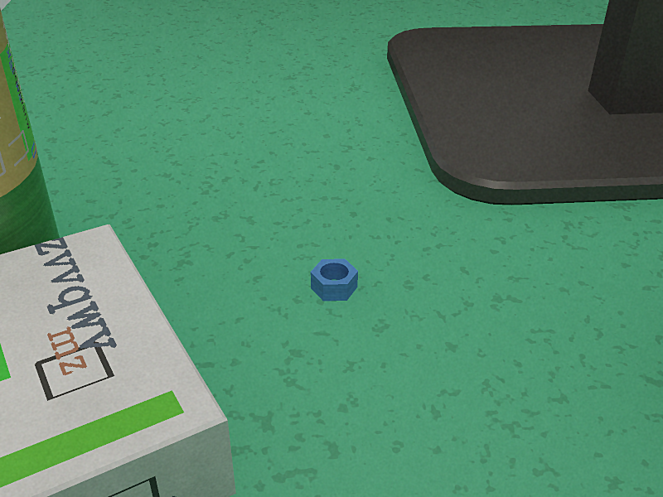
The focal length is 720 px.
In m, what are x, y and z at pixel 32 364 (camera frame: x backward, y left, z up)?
(-0.163, 0.067, -0.026)

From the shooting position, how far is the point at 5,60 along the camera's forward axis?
18.9cm

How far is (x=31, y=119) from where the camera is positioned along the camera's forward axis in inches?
12.70

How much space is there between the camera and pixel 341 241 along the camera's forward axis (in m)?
0.249

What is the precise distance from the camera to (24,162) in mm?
202

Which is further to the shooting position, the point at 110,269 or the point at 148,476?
the point at 110,269

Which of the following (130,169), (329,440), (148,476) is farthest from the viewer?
(130,169)

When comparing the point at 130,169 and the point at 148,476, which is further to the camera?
the point at 130,169

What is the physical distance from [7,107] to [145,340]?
0.076 meters

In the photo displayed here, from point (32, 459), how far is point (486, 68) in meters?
0.279

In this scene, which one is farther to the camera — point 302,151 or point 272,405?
point 302,151

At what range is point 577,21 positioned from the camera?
438 mm

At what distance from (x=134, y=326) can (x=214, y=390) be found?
0.032 metres

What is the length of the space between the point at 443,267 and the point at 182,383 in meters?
0.108

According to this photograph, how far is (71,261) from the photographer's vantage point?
194 mm

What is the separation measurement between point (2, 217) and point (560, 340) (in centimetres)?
16.1

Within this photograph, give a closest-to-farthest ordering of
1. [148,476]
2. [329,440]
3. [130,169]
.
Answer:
[148,476], [329,440], [130,169]

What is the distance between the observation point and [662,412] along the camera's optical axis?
18.7cm

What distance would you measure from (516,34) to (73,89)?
23.2cm

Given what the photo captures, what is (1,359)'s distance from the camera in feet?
0.537

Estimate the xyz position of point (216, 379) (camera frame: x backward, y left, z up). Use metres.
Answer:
(-0.196, 0.031, -0.036)

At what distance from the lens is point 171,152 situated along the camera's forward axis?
299 millimetres

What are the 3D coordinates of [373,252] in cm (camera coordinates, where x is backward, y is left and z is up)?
(-24.4, -1.4, -0.1)
